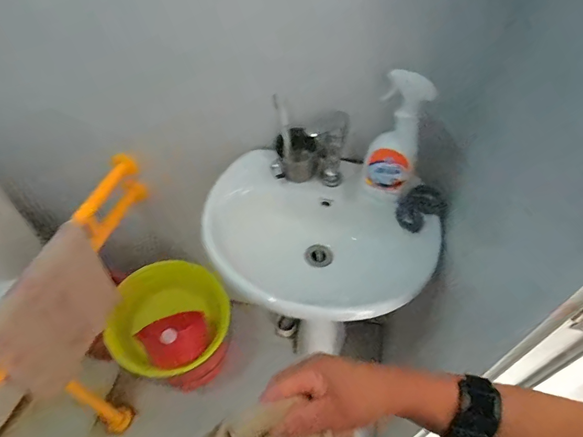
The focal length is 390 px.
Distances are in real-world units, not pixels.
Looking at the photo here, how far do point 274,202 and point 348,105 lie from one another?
27.1 cm

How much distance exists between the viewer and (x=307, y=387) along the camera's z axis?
330 mm

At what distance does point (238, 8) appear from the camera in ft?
2.494

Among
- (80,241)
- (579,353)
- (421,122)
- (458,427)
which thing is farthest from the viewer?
(80,241)

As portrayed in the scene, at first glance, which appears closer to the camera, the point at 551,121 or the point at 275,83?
the point at 551,121

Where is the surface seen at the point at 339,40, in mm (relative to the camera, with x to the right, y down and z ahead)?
(86, -311, 695)

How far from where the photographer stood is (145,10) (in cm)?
79.5

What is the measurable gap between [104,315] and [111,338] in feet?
0.209

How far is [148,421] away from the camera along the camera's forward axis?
1251 mm

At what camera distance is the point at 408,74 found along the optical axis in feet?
2.147

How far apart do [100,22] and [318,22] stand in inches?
16.92

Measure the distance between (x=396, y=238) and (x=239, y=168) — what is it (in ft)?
1.233

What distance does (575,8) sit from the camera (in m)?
0.390

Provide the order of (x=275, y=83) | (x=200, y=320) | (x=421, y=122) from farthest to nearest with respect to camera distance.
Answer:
1. (x=200, y=320)
2. (x=275, y=83)
3. (x=421, y=122)

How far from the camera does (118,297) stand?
1.085 meters

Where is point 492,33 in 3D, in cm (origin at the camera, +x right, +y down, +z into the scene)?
(27.6, -25.2, 52.4)

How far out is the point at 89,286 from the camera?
3.268ft

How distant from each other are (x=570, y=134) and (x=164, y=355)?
3.451 feet

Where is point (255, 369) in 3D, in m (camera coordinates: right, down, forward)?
(-0.117, 0.504, 1.303)

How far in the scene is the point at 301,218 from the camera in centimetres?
89.6

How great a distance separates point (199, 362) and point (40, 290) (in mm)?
441

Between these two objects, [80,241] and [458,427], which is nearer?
[458,427]

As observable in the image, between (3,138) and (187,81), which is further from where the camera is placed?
(3,138)
